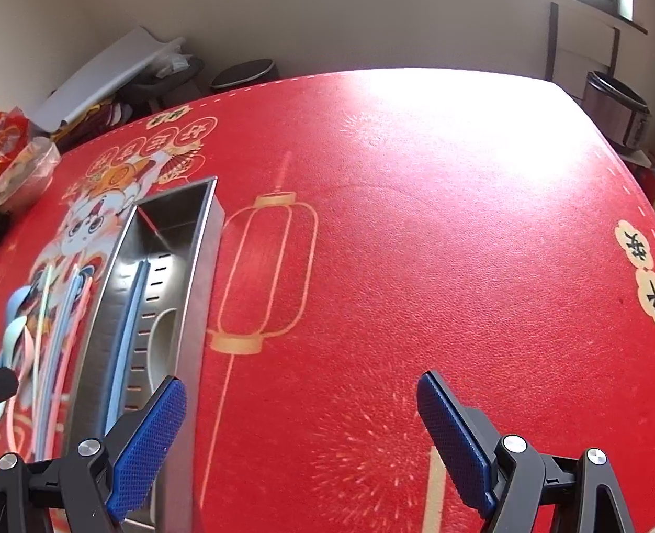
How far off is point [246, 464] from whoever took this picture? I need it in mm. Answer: 160 millimeters
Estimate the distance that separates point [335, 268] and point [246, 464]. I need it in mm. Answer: 146 millimeters
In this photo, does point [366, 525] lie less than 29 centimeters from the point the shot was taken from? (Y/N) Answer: Y
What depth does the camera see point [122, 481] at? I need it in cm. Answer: 5.6 centimeters
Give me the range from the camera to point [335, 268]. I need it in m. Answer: 0.235 meters
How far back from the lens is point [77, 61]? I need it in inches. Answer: 31.4 inches
